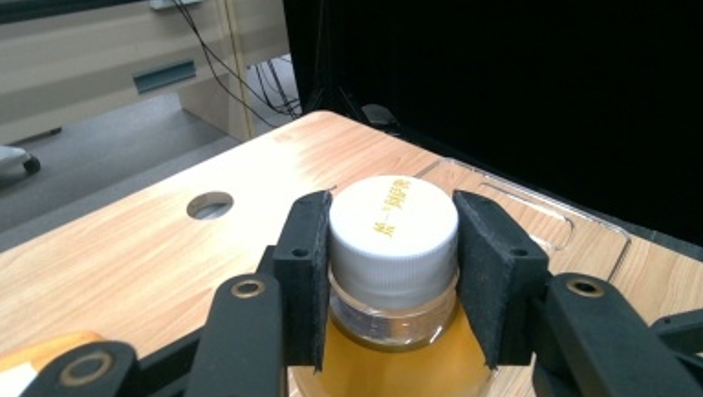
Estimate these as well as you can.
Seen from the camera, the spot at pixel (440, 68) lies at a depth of 1.36 m.
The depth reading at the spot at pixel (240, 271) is 0.36 m.
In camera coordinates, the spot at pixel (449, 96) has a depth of 1.38 m.
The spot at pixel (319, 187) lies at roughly 0.46 m from the camera.
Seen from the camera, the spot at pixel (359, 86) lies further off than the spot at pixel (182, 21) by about 0.22 m.
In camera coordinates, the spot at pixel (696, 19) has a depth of 0.84 m.
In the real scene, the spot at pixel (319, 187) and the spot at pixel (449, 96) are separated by 1.06 m, point to point.
